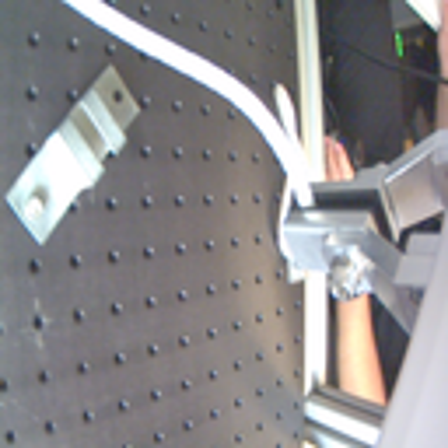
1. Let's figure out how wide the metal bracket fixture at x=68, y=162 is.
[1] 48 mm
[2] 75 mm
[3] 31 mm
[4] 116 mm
3
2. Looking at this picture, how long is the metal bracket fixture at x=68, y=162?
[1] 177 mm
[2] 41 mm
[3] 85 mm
3
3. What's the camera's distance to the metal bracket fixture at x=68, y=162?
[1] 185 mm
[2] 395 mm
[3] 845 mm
1
